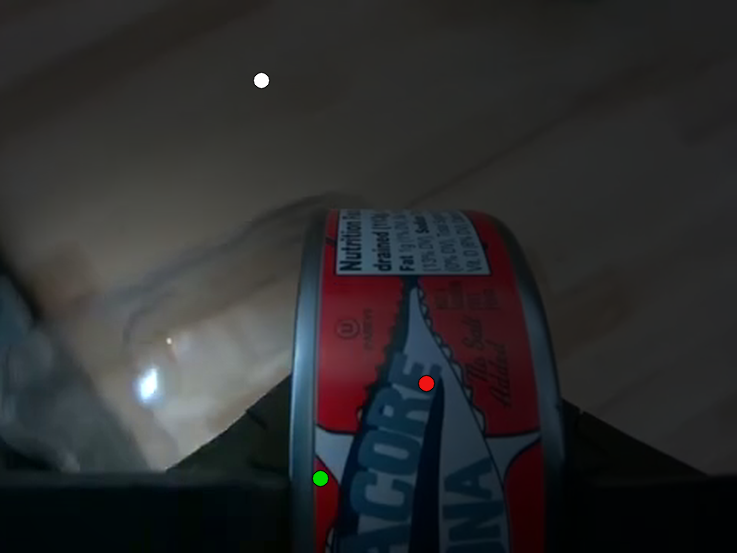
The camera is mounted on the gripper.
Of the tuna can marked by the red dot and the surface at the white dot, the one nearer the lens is the tuna can marked by the red dot.
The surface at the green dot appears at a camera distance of 6.0 cm.
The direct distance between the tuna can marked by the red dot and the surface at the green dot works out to 1.8 cm.
